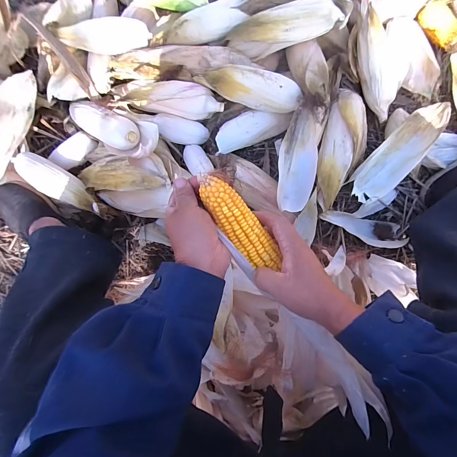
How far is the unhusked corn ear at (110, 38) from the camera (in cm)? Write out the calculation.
Opposite edges: (60, 41), (147, 28)
Actual size ≈ 16.7 cm
Size in the image = √((147 − 60)² + (41 − 28)²) = 88 px
Focal length ≈ 290 px
Depth = focal length × actual size / size in the image = 290 × 16.7 / 88 = 55.0 cm
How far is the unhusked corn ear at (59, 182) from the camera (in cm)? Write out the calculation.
Opposite edges: (12, 160), (97, 209)
Actual size ≈ 19.2 cm
Size in the image = √((97 − 12)² + (209 − 160)²) = 98 px
Depth = focal length × actual size / size in the image = 290 × 19.2 / 98 = 56.8 cm
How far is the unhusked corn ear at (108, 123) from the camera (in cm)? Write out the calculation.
Opposite edges: (69, 109), (139, 141)
Actual size ≈ 14.8 cm
Size in the image = √((139 − 69)² + (141 − 109)²) = 77 px
Depth = focal length × actual size / size in the image = 290 × 14.8 / 77 = 55.7 cm
